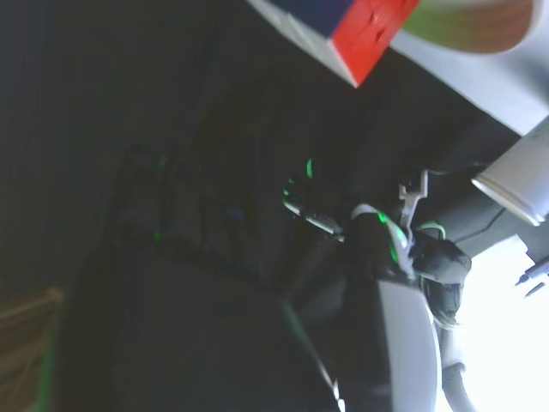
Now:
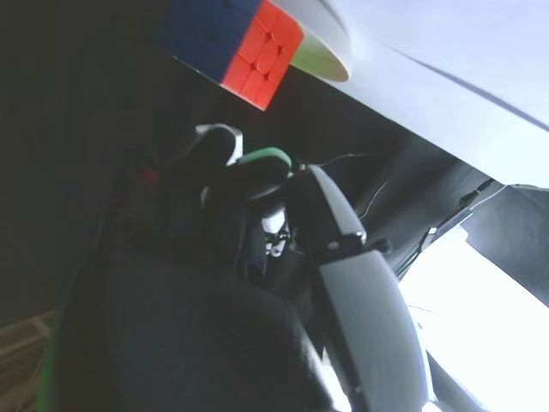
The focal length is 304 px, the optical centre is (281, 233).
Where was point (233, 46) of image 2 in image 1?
out of view
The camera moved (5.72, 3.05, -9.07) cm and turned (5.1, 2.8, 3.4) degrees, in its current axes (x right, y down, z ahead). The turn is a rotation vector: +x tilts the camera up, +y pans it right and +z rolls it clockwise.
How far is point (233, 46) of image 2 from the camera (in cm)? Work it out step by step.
Match in image 1: out of view, so can't triangulate
Depth by eye ≈ 18.8 cm
